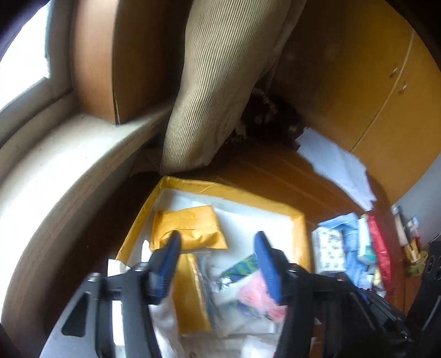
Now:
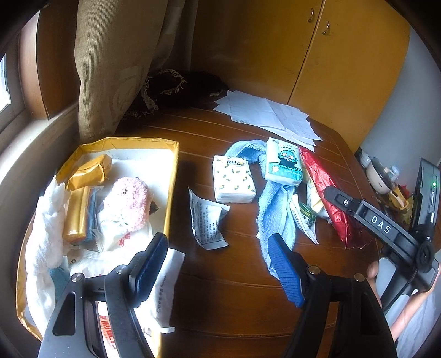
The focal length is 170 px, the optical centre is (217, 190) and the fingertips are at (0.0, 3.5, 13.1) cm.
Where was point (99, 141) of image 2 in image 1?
[201, 183]
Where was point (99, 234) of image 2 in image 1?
[222, 322]
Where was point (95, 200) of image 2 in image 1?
[205, 274]
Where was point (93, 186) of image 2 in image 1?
[197, 251]
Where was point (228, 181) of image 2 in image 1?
[331, 259]
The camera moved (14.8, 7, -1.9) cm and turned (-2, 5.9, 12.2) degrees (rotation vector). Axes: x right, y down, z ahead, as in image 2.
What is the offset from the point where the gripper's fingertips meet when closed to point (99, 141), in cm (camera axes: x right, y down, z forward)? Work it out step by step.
Same point in image 1: (201, 183)
Lens distortion: too large to triangulate
Depth by eye ≈ 21.5 cm
Right of the camera ≈ -18.9 cm
Down from the camera ≈ -7.8 cm
From the fingertips = (right, down, depth) − fingertips = (-18.9, -7.8, 21.5) − (0.0, 3.5, 13.1) = (-18.9, -11.3, 8.4) cm
If I closed now, would that point be between the fingertips? no
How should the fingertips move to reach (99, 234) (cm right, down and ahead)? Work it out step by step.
Same point in image 1: (222, 322)
Lens distortion: too large to triangulate
Depth by eye ≈ 15.5 cm
Right of the camera ≈ -13.5 cm
Down from the camera ≈ 5.0 cm
From the fingertips = (right, down, depth) − fingertips = (-13.5, 5.0, 15.5) − (0.0, 3.5, 13.1) = (-13.5, 1.5, 2.4) cm
If I closed now, would that point be between the fingertips? no
